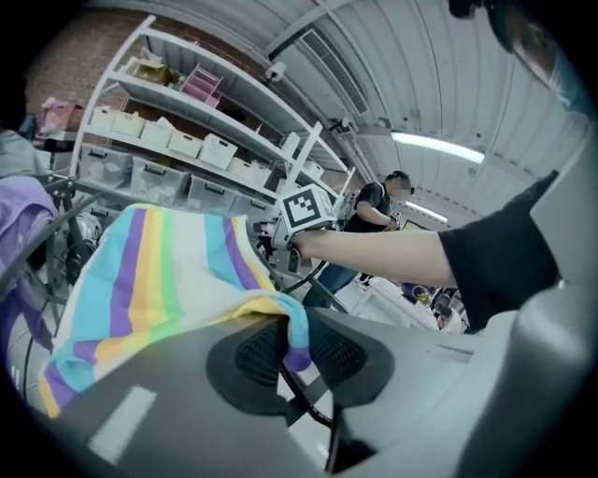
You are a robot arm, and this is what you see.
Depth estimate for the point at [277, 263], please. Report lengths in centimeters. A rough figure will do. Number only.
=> 27
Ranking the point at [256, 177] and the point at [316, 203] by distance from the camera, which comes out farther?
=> point at [256, 177]
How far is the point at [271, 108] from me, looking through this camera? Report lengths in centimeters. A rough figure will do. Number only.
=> 113
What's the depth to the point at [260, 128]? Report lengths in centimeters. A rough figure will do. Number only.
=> 152
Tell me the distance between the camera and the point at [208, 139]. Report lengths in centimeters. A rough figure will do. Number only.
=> 82
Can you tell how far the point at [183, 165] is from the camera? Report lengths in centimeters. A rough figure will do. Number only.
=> 114
